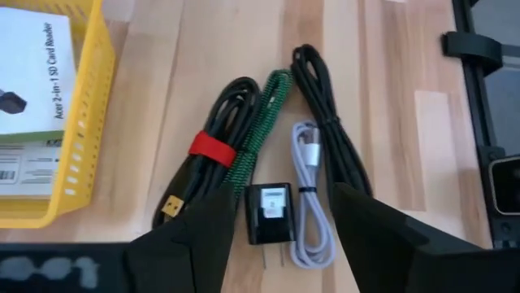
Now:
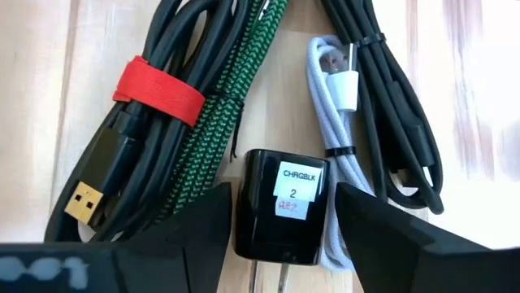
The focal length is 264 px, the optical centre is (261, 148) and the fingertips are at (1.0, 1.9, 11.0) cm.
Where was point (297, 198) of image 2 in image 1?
[275, 207]
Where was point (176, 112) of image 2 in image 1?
[220, 160]
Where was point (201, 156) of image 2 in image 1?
[233, 184]
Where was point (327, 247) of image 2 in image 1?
[296, 249]
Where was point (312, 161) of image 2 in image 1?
[280, 185]
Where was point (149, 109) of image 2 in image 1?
[206, 158]
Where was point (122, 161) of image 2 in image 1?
[193, 185]
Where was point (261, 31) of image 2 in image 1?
[269, 114]
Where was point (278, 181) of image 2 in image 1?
[263, 199]
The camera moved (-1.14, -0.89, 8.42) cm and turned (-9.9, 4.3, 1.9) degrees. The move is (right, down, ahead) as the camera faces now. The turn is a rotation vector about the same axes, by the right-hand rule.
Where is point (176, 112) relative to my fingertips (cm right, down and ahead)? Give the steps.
In image 1: (220, 160)
Lens distortion: small
Without the rotation = (220, 160) rotated by (9.9, -4.3, -1.9) degrees = (199, 116)
Disparity in x = 199 - 176 = 23 px
Pixels from centre = 199 - 261 = -62 px
Depth = (focal length * move right - pixels from centre * move ahead) / disparity = (264 * (-1.14) - (-62) * 8.42) / 23 = (-300.96 - (-522.04)) / 23 = 221.08 / 23 = 9.6 cm
Right of the camera = (x - centre x) * depth / focal length = (176 - 261) * 9.6 / 264 = -3.1 cm
Down from the camera = (y - centre y) * depth / focal length = (112 - 148) * 9.6 / 264 = -1.3 cm
Offset = (right, down, depth) - fingertips = (-3.1, -1.3, 9.6) - (1.0, 1.9, 11.0) = (-4.1, -3.2, -1.4) cm
Would closing now pinch that exact spot? no
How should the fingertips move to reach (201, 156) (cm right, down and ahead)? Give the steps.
In image 1: (233, 184)
Lens distortion: small
Without the rotation = (233, 184) rotated by (9.9, -4.3, -1.9) degrees = (214, 140)
Disparity in y = 140 - 156 = -16 px
Pixels from centre = 140 - 148 = -8 px
Depth = (focal length * move down - pixels from centre * move ahead) / disparity = (264 * (-0.89) - (-8) * 8.42) / (-16) = (-234.96 - (-67.36)) / (-16) = -167.6 / (-16) = 10.5 cm
Right of the camera = (x - centre x) * depth / focal length = (201 - 261) * 10.5 / 264 = -2.4 cm
Down from the camera = (y - centre y) * depth / focal length = (156 - 148) * 10.5 / 264 = 0.3 cm
Offset = (right, down, depth) - fingertips = (-2.4, 0.3, 10.5) - (1.0, 1.9, 11.0) = (-3.4, -1.6, -0.5) cm
Would closing now pinch that exact spot? maybe
